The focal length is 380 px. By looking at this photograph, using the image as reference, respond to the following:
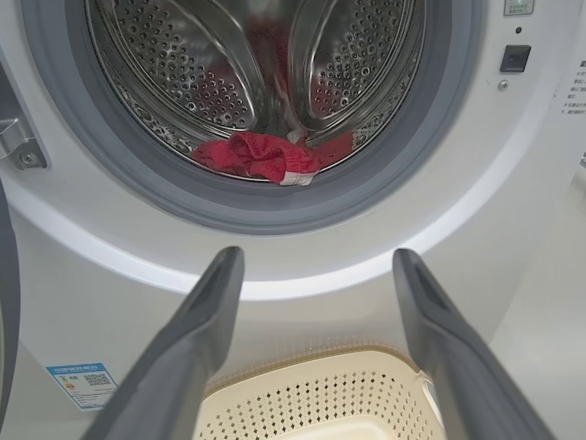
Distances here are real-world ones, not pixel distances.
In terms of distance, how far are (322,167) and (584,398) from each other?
1.648 feet

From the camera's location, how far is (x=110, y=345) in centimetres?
41.2

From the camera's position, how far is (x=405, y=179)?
0.33 m

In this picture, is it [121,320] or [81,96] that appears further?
[121,320]

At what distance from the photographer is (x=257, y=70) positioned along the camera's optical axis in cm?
59.6

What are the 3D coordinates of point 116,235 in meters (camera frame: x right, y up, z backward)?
(-0.157, -0.014, -0.347)

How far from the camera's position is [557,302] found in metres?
0.64

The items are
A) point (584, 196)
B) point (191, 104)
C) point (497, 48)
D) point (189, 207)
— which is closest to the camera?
point (497, 48)

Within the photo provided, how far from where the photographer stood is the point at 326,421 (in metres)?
0.47

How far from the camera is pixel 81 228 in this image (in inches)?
13.23

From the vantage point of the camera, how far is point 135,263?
0.36 m

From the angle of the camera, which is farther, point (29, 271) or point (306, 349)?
point (306, 349)

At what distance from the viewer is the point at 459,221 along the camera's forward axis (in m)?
0.35

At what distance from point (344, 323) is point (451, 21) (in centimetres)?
31.9

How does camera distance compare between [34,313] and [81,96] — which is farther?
[34,313]

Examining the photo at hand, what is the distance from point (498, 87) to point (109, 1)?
1.717 feet

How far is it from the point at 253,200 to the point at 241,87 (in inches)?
13.13

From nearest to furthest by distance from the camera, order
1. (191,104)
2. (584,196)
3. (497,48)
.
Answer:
(497,48) → (191,104) → (584,196)

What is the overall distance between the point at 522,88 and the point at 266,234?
0.843ft

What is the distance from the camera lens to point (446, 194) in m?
0.34

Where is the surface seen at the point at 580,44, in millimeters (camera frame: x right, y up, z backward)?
(211, 128, -246)

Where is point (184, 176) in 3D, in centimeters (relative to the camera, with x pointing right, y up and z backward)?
(-9.7, 3.8, -34.2)

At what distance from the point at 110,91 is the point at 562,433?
0.65 m
